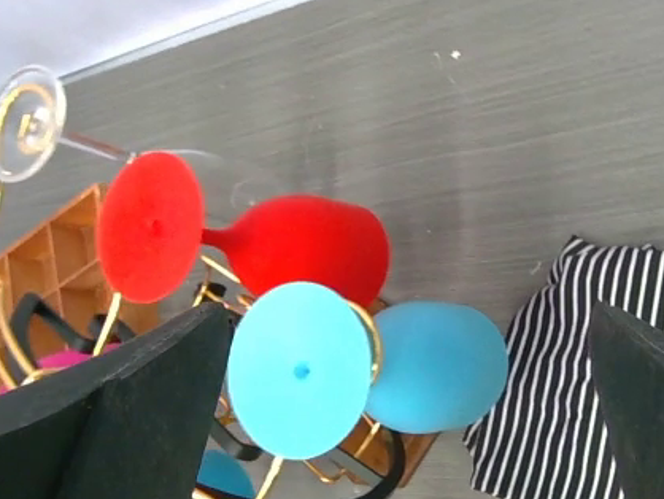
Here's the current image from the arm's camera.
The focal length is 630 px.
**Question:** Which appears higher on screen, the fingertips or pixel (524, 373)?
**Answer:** the fingertips

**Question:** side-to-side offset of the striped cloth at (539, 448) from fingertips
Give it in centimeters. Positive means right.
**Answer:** +9.2

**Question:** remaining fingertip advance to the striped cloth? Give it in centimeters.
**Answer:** 9.2

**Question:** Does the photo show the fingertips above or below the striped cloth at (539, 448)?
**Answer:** above

